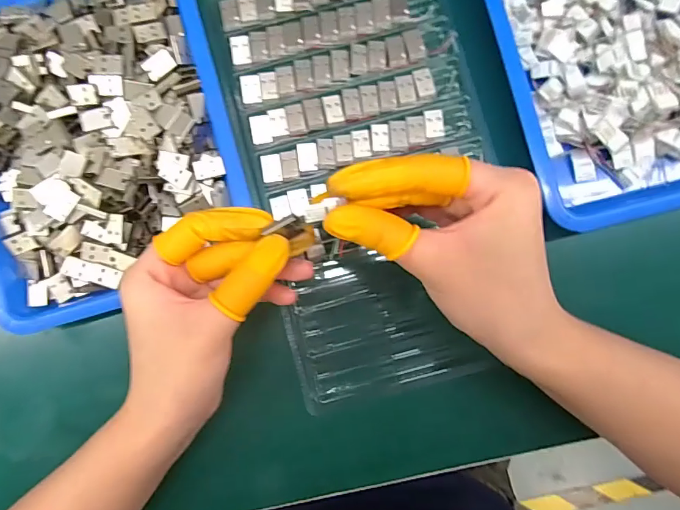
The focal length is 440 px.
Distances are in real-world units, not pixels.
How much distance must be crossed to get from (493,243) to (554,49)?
176 millimetres

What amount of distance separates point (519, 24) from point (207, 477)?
1.173 ft

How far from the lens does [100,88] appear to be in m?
0.253

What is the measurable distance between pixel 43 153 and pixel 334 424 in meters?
0.246

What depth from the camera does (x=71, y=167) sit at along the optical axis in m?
0.245

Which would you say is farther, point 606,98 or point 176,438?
point 606,98

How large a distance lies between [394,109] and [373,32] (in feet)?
0.184

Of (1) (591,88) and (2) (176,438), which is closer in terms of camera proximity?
(2) (176,438)

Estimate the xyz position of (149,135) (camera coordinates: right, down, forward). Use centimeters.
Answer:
(-11.8, -7.3, 25.8)

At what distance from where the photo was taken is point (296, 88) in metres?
0.293

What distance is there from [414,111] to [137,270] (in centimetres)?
20.3

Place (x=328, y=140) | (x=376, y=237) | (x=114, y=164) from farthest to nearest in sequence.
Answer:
(x=328, y=140) > (x=114, y=164) > (x=376, y=237)

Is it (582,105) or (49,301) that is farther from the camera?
(582,105)

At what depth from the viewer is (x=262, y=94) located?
291 mm

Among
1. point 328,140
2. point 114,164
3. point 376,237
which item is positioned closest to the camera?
point 376,237

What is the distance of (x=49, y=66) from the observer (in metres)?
0.255

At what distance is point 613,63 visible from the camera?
29.5cm

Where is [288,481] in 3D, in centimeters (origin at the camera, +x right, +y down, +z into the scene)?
(-3.4, 14.5, 28.0)

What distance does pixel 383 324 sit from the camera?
11.62 inches

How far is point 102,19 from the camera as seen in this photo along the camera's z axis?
268 millimetres

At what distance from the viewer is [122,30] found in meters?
0.267

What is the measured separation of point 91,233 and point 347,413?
0.198m

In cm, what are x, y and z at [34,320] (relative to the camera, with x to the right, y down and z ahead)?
(-18.9, 4.0, 25.3)
